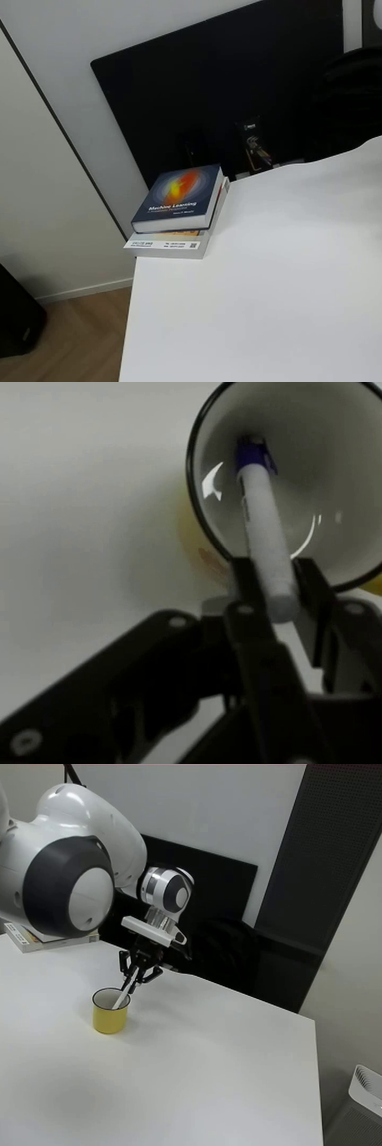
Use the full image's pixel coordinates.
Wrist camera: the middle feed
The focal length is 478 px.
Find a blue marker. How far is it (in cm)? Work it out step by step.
Pixel: (267, 523)
Edge pixels: (246, 533), (281, 526)
Apparent span = √((281 - 246)² + (533 - 526)²) = 36 px
Physical span ≈ 1.3 cm
Depth = focal length × physical span / apparent span = 478 × 1.3 / 36 = 17.3 cm
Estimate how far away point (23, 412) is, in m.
0.257
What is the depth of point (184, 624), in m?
0.119
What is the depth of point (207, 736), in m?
0.088
